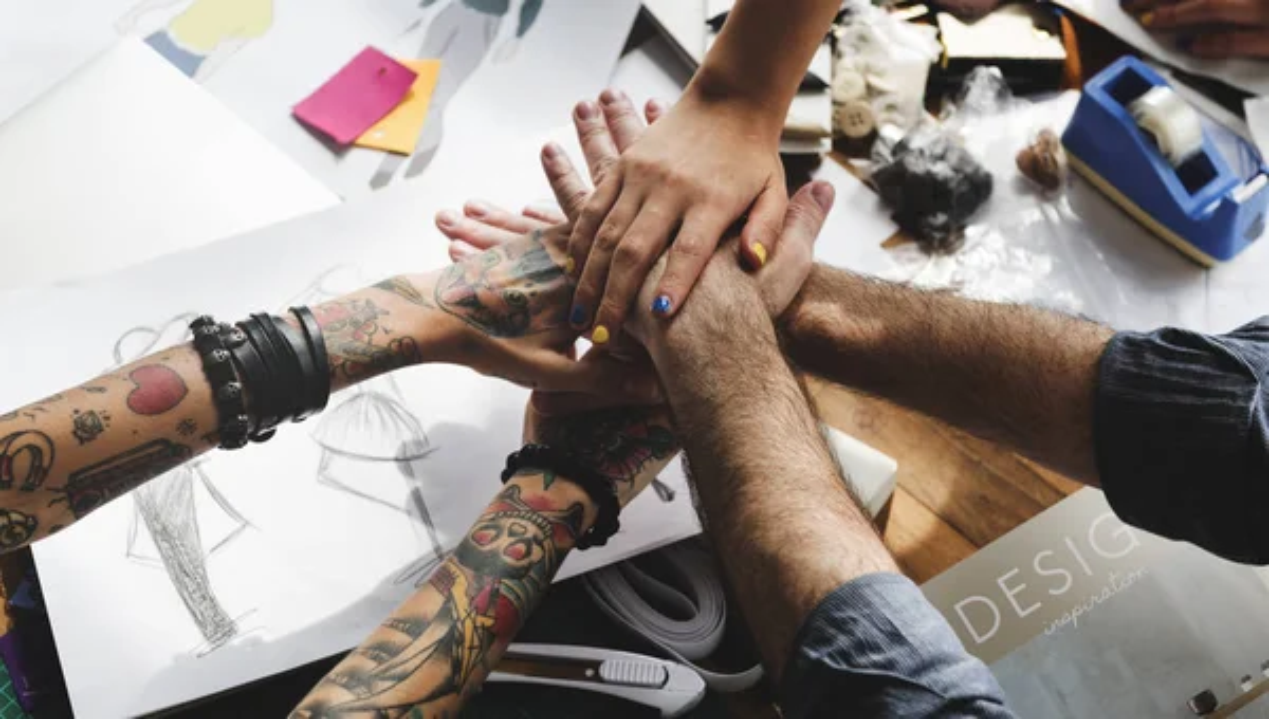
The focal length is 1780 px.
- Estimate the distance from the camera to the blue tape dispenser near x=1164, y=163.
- roughly 105.9 cm
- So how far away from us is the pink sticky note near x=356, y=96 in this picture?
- roughly 112.4 cm
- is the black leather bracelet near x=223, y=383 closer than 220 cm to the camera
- yes
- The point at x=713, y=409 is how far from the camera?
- roughly 88.3 cm
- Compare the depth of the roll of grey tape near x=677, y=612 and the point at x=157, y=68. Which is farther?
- the point at x=157, y=68
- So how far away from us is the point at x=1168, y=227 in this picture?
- roughly 107.5 cm
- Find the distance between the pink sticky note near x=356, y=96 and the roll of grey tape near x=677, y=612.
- roughly 39.6 cm
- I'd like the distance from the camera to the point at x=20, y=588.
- roughly 94.5 cm
